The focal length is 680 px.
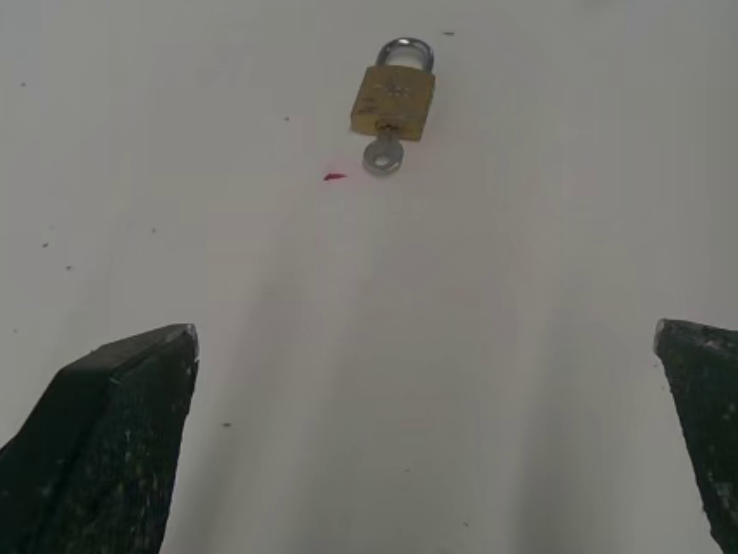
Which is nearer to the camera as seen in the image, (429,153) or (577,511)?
(577,511)

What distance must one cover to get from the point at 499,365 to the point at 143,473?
0.381ft

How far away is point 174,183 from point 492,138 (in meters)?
0.101

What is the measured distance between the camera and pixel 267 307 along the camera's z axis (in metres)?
0.192

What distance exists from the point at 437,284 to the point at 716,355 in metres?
0.108

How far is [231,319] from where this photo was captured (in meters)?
0.191

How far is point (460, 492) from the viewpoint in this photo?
6.47 inches

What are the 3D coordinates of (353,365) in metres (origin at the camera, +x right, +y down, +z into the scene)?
(-0.004, 0.024, 0.182)

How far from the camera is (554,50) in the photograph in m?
0.229

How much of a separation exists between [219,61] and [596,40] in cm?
13.0

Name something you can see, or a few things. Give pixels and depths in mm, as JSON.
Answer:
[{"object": "small silver key", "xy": [382, 155], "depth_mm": 213}]

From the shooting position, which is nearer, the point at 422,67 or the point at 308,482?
the point at 308,482

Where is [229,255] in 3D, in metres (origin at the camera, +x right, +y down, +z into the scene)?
(-0.041, -0.006, 0.201)

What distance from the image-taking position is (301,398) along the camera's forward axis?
0.586 ft

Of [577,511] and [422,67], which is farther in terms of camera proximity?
[422,67]

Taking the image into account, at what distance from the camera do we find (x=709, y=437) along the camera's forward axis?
8.8cm

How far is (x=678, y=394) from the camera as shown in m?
0.099

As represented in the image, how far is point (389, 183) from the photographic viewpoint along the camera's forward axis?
209 mm
